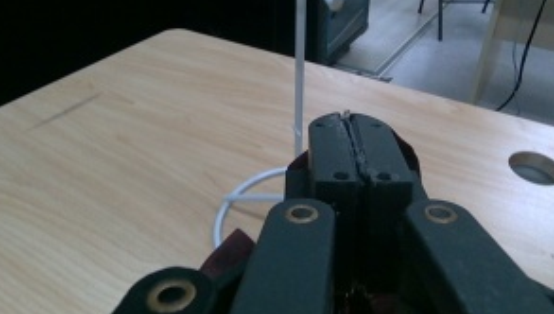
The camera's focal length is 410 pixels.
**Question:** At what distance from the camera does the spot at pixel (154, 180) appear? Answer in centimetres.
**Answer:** The camera is separated from the spot at pixel (154, 180) by 38.5 cm.

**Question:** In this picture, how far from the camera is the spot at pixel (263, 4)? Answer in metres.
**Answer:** The spot at pixel (263, 4) lies at roughly 1.446 m from the camera.

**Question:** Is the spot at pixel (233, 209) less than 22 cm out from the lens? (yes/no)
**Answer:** no

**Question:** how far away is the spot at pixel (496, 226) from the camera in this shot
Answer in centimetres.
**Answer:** The camera sees the spot at pixel (496, 226) at a depth of 32.2 cm.

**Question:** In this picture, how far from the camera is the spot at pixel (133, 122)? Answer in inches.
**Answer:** The spot at pixel (133, 122) appears at a camera distance of 18.1 in.

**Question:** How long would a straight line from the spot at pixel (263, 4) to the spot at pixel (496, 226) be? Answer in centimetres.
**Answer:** Going straight from the spot at pixel (263, 4) to the spot at pixel (496, 226) covers 129.4 cm.

